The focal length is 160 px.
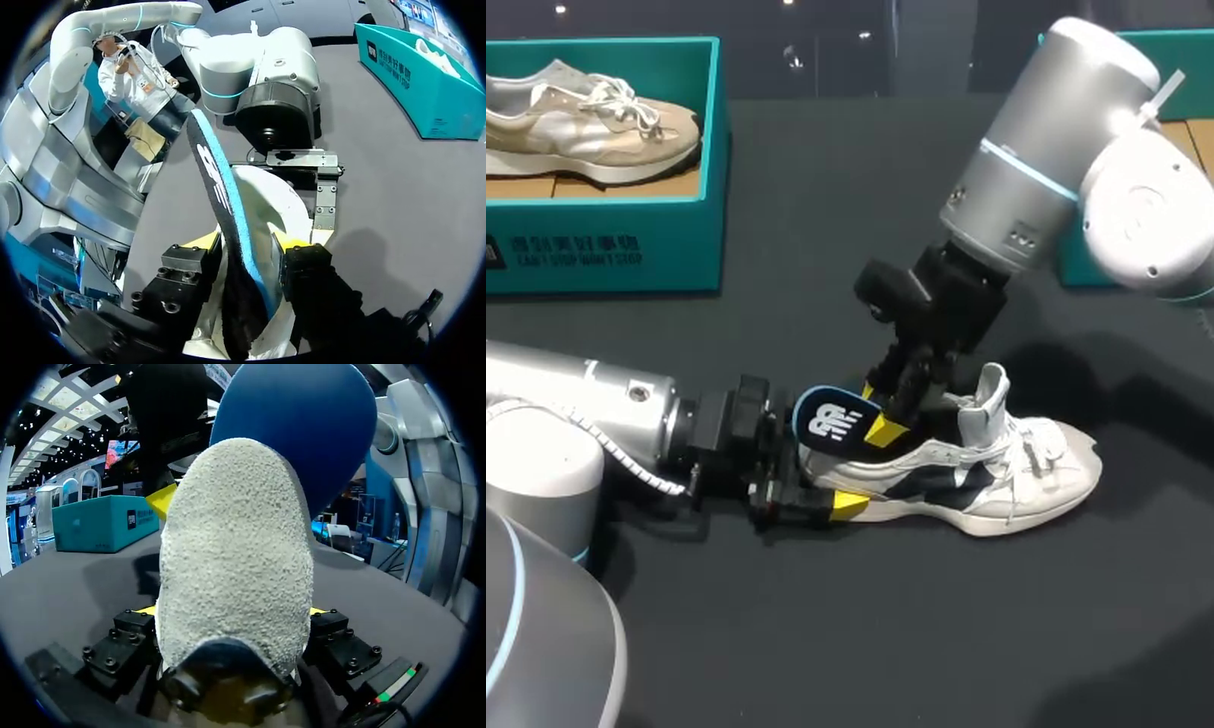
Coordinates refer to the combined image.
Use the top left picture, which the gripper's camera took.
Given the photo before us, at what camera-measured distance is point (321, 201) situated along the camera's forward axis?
0.141 meters

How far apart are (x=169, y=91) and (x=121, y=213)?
0.918m

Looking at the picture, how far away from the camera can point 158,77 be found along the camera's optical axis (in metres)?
0.862

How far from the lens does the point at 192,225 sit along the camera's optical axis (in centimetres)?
25.8

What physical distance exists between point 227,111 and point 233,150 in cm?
9.1

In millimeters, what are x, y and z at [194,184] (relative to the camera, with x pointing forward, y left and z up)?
(314, 106, -18)

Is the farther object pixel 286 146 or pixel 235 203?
pixel 286 146

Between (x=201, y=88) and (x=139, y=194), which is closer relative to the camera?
(x=201, y=88)

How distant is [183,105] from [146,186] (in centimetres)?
72.1

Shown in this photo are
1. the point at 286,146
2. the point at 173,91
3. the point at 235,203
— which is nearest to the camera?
the point at 235,203

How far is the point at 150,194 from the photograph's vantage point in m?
0.369

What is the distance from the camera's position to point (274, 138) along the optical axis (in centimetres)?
14.0

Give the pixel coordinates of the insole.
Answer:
(219,193)

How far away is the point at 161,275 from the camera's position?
66mm

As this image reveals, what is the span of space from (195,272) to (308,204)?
16.6 centimetres

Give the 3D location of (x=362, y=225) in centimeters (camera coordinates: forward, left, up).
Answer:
(14.9, -13.8, -6.2)

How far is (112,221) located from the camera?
1.492 ft

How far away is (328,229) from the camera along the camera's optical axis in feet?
0.413
